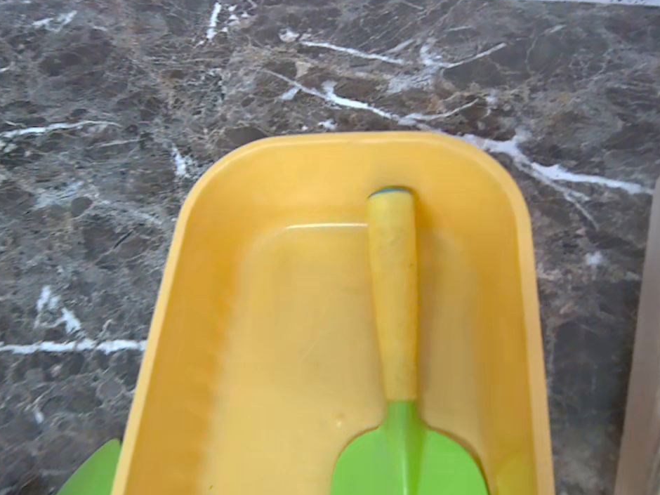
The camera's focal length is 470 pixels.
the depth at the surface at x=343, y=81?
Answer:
348 mm
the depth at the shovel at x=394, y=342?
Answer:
238 mm
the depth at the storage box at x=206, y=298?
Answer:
247 mm
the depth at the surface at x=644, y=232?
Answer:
272 mm
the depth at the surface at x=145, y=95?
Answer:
369 mm
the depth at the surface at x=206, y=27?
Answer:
393 mm
